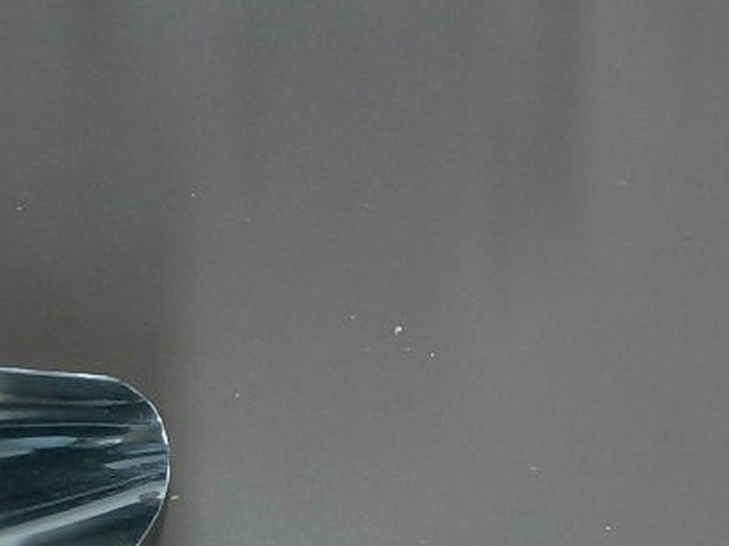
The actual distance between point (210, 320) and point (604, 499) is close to 180 mm.
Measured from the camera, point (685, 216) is 359 mm away.
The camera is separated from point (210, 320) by 347 mm.
